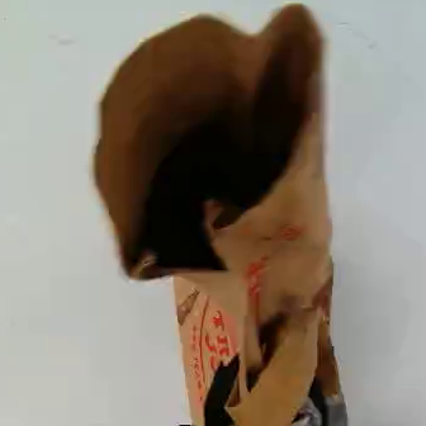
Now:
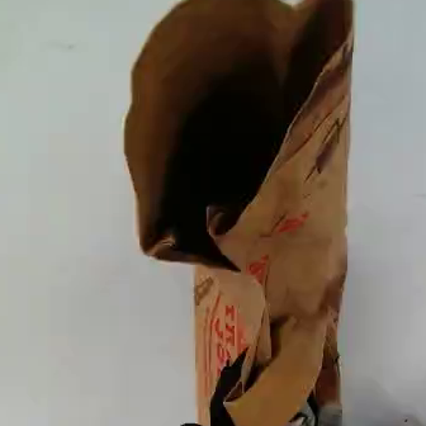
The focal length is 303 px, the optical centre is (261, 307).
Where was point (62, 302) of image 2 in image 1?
[54, 334]
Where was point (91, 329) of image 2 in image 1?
[87, 365]
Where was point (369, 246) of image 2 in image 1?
[409, 275]
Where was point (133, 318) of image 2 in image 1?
[135, 354]
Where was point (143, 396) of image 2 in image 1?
out of view
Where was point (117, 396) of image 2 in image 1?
out of view
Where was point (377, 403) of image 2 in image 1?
out of view
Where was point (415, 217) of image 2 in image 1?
out of view
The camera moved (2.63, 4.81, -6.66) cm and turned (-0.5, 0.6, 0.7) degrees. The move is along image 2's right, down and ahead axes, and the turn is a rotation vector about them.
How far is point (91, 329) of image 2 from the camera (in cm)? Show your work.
Match in image 1: (87, 365)
Lens distortion: small
Corrected for the turn = (87, 365) rotated by (0.5, -0.6, -0.7) degrees = (84, 365)
Parallax in y = 365 - 329 = 36 px
Pixels from centre = 365 - 307 = 58 px
Depth = (focal length * move down - pixels from centre * move ahead) / parallax = (303 * 4.81 - 58 * (-6.66)) / 36 = (1457.43 - (-386.28)) / 36 = 1843.71 / 36 = 51.2 cm
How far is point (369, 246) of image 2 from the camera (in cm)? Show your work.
Match in image 1: (409, 275)
Lens distortion: small
Corrected for the turn = (409, 275) rotated by (0.5, -0.6, -0.7) degrees = (405, 271)
Parallax in x = 405 - 369 = 36 px
Pixels from centre = 405 - 261 = 144 px
Depth = (focal length * move right - pixels from centre * move ahead) / parallax = (303 * 2.63 - 144 * (-6.66)) / 36 = (796.89 - (-959.04)) / 36 = 1755.93 / 36 = 48.8 cm
